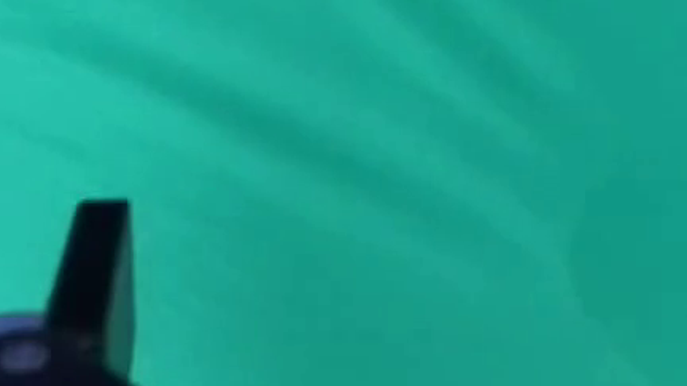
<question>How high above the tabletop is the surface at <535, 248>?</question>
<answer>~0 centimetres</answer>
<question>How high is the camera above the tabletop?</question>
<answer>~58 centimetres</answer>
